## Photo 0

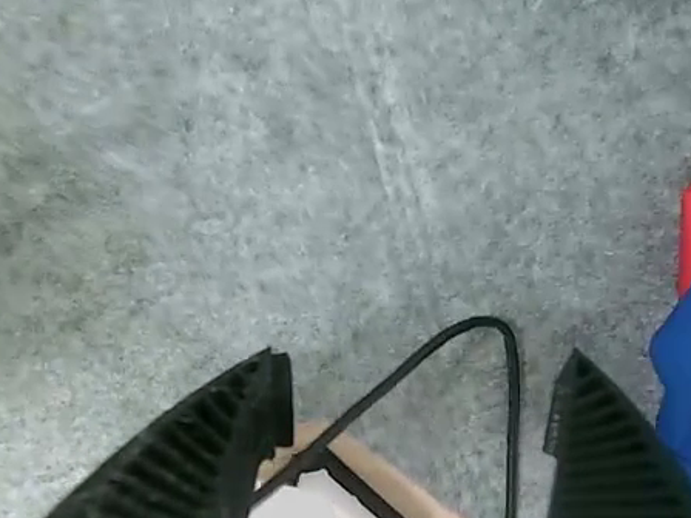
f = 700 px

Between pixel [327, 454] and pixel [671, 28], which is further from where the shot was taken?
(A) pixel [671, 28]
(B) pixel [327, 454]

(B) pixel [327, 454]

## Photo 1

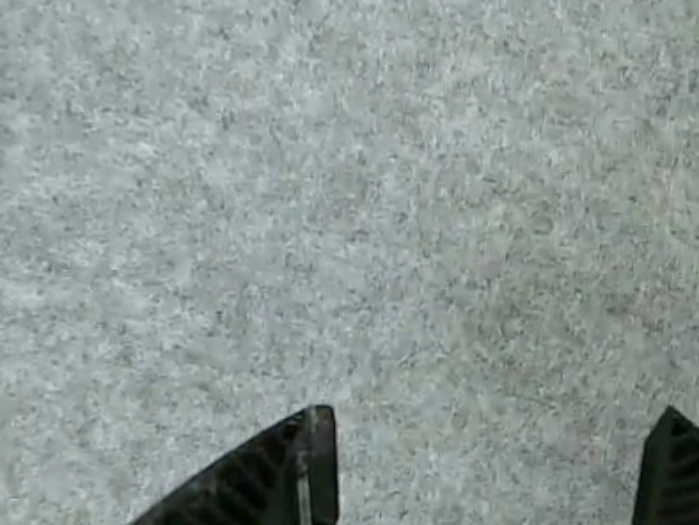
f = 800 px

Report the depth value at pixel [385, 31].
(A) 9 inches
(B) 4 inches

(A) 9 inches

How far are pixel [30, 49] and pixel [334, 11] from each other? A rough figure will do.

3 inches

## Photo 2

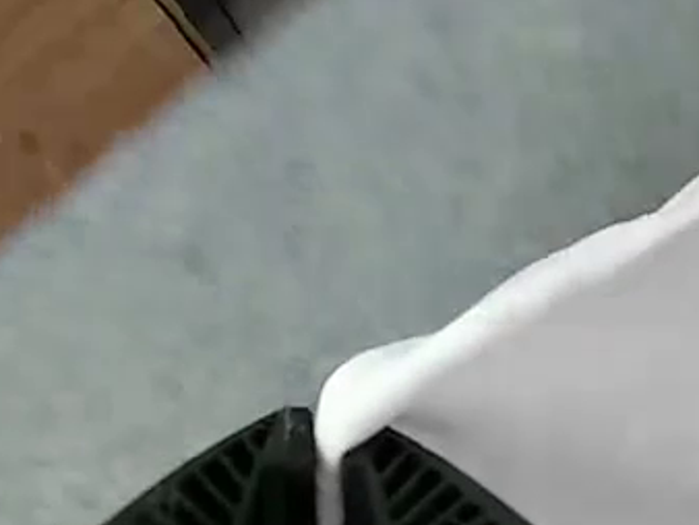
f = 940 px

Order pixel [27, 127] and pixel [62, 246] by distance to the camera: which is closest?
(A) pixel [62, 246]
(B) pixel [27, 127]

(A) pixel [62, 246]

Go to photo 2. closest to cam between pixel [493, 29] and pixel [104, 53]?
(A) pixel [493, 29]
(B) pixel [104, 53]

(A) pixel [493, 29]

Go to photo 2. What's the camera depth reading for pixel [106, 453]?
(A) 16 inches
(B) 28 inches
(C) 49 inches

(A) 16 inches

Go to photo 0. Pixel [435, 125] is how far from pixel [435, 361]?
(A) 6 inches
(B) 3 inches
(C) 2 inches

(B) 3 inches

